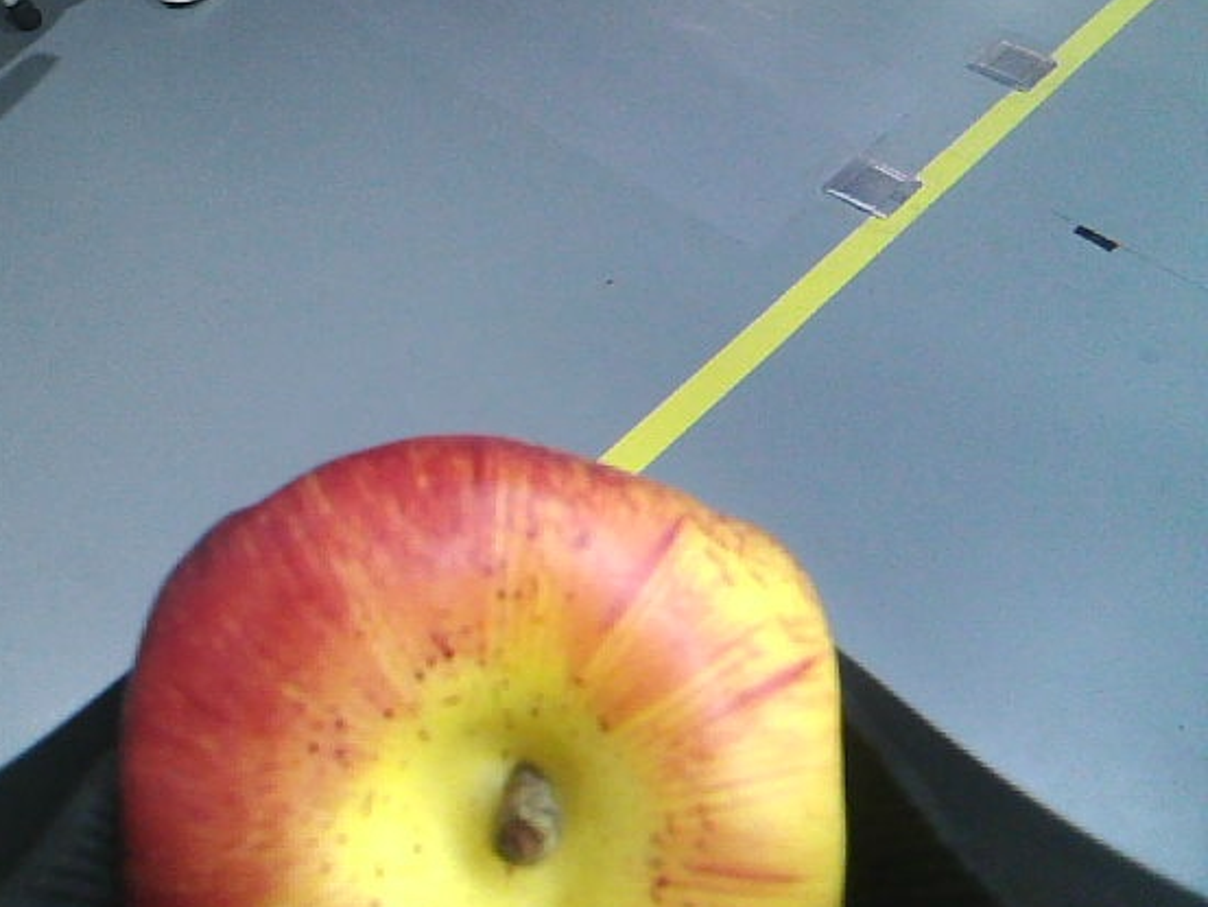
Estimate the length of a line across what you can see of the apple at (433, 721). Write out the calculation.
Actual size ≈ 6.1 cm
Edge pixels: (123, 721), (839, 721)
Size in pixels = 839 − 123 = 716 px
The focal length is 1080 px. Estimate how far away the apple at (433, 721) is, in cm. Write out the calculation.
Distance from the camera = focal length × actual size / size in pixels = 1080 × 6.1 / 716 = 9.2 cm
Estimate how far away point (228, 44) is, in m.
2.110
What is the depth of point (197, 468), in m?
1.494
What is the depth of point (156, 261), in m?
1.748
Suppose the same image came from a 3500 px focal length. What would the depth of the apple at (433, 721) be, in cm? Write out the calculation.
Distance from the camera = focal length × actual size / size in pixels = 3500 × 6.1 / 716 = 29.8 cm
